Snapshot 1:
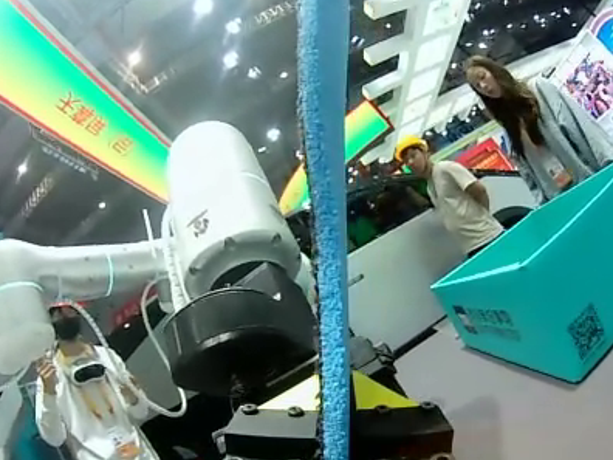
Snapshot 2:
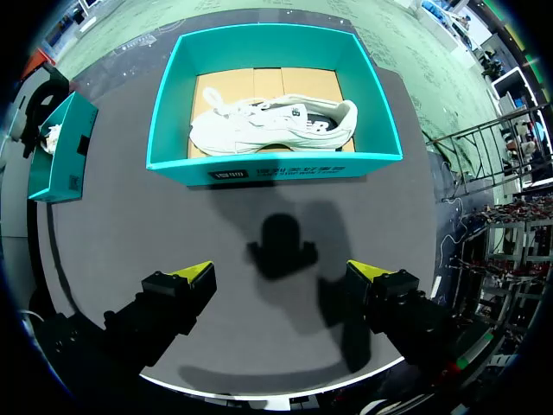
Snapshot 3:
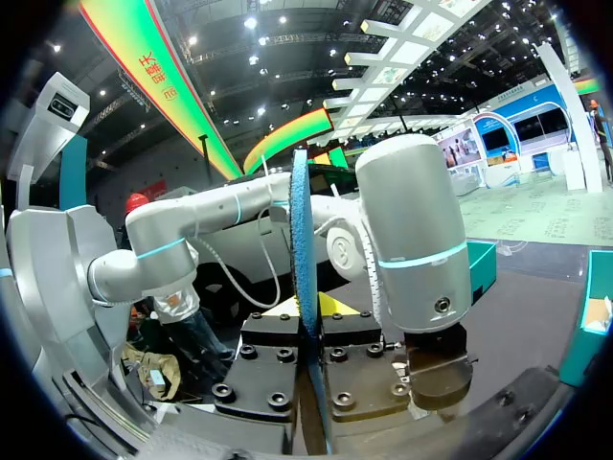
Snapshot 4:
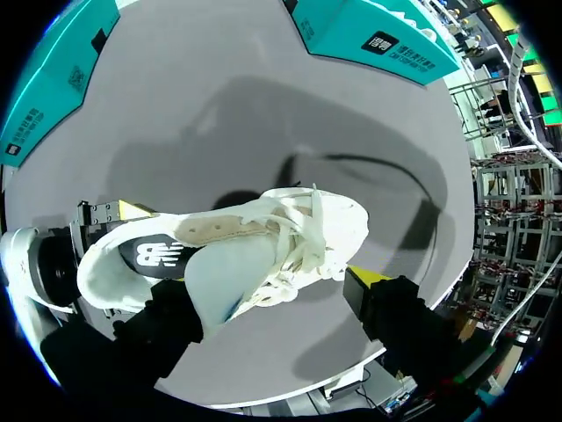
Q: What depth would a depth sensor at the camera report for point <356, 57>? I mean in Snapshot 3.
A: 4.75 meters or so.
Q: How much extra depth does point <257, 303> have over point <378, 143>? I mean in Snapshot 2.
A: Around 0.05 meters, I think.
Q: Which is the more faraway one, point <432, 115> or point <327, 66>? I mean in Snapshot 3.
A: It's point <432, 115>.
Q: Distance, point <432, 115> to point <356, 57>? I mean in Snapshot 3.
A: Around 4.50 meters.
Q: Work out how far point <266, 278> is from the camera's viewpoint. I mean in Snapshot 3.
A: Maybe 2.61 meters.
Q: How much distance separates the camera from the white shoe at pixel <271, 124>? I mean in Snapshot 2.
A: Roughly 0.25 meters.
